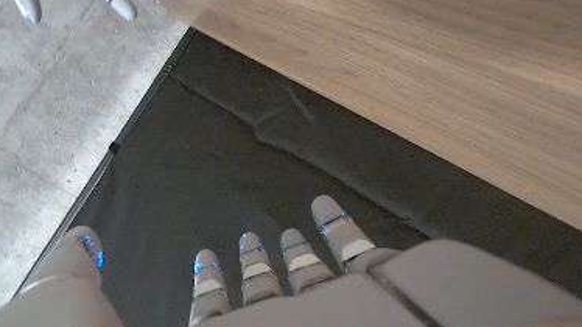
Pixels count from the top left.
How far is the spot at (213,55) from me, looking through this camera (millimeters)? 765 millimeters.
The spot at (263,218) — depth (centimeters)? 51.3 centimeters.
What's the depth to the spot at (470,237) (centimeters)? 40.1 centimeters.
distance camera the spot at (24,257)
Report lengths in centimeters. 78.2 centimeters.
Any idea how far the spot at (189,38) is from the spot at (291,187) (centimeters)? 51.9 centimeters.
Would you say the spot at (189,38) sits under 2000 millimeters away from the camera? Yes.
